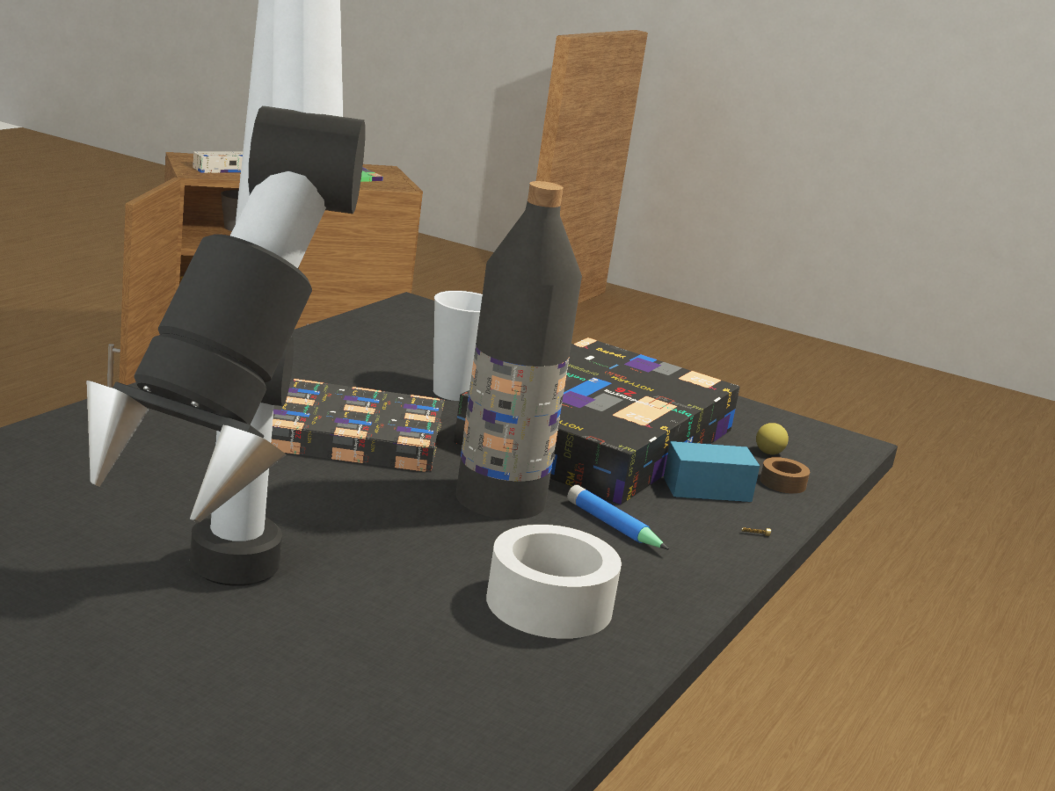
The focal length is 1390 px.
need distance the bottle at (520, 363) to the roll of tape at (784, 475) Answer: 1.2 feet
Hey, how wide's the bottle at (520, 363)? Answer: 0.3 feet
wondering how long the bottle at (520, 363) is Answer: 1.0 feet
